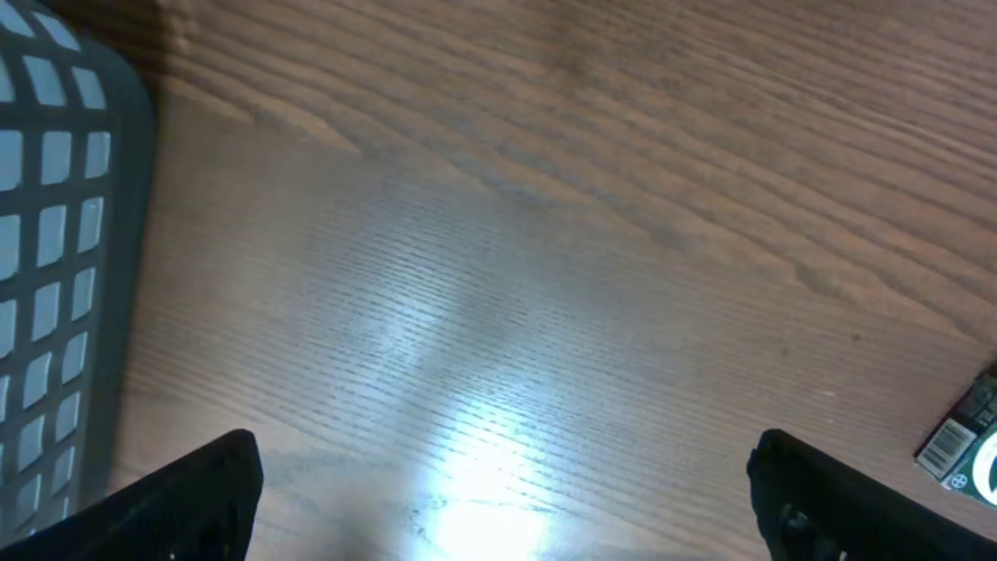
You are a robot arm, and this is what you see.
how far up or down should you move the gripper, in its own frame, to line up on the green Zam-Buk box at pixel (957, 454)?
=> Down: 5.3 inches
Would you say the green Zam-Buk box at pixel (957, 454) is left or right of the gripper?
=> Right
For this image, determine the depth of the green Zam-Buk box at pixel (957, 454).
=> 10.9 inches
